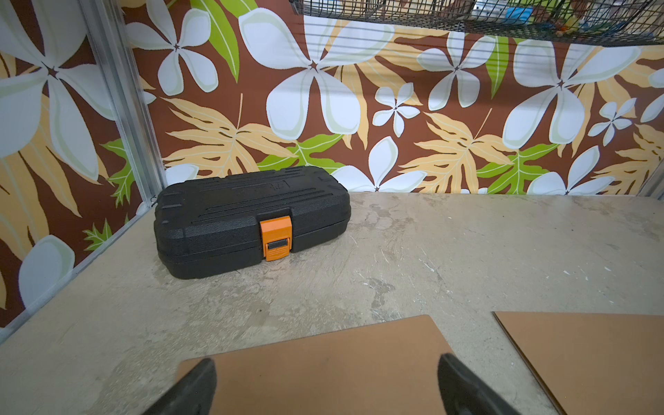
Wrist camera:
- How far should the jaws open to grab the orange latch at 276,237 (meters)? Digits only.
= 0.036
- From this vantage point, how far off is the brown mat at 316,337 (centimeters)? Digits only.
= 22.1
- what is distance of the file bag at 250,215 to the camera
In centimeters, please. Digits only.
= 26.9
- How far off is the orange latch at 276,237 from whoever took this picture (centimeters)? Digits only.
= 28.0
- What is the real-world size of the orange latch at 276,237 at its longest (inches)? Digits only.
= 2.1
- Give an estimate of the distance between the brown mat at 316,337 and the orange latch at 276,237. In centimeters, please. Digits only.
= 11.3
